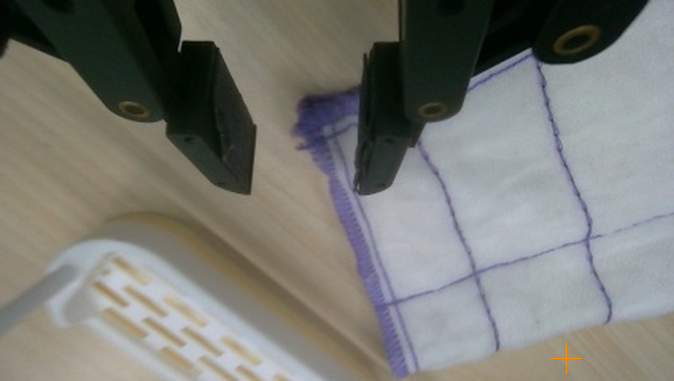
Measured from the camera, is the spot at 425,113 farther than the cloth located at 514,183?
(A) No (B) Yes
(A)
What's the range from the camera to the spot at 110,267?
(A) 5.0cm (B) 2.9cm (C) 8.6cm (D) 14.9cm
(D)
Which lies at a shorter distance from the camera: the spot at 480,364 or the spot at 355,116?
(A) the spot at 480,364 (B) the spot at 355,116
(B)
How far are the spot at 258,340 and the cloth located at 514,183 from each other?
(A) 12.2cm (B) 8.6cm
(A)
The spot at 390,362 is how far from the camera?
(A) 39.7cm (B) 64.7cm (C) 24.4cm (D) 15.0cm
(D)
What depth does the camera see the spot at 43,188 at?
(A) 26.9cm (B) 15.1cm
(B)
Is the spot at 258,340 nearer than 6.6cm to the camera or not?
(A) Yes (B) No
(B)
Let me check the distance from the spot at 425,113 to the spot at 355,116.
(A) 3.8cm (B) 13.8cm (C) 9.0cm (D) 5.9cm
(D)
